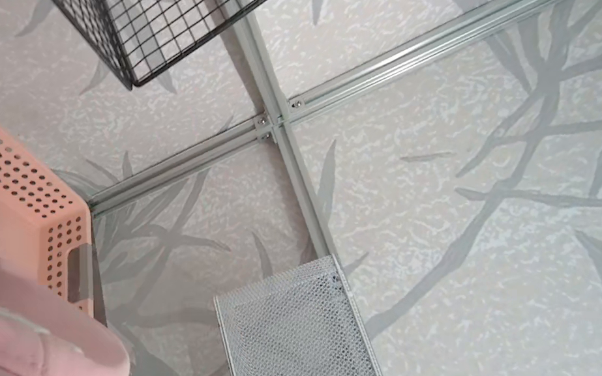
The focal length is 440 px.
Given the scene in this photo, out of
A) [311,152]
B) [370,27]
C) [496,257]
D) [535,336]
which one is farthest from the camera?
[311,152]

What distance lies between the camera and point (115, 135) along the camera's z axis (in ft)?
2.310

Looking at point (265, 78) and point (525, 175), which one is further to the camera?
point (525, 175)

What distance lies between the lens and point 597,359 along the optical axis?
2.128ft

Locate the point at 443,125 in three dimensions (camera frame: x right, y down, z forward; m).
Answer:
(0.208, -0.087, 0.790)

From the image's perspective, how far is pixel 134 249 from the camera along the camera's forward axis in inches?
30.92

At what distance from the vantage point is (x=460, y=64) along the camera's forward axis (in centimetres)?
82.4

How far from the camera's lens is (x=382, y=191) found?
2.506 feet

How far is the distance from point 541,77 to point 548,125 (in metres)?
0.076

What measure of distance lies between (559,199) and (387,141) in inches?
9.38

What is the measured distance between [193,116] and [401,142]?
34.3 cm

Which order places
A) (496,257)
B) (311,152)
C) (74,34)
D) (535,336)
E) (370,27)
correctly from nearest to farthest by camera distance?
(74,34) → (535,336) → (496,257) → (370,27) → (311,152)

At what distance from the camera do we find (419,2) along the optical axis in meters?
0.752

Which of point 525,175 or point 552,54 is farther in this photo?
point 552,54

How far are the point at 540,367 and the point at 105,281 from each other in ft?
2.215

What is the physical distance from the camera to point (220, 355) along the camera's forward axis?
698 mm

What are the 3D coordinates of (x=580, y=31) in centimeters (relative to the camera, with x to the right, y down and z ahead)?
(39.1, -21.1, 81.4)

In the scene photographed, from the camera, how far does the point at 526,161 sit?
753 millimetres

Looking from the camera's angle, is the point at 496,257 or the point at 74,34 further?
the point at 496,257

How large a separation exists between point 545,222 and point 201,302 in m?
0.510

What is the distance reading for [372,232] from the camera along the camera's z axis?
74.1cm

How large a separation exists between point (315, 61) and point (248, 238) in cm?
29.2

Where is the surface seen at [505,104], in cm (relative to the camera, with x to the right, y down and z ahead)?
(29.1, -11.3, 79.0)
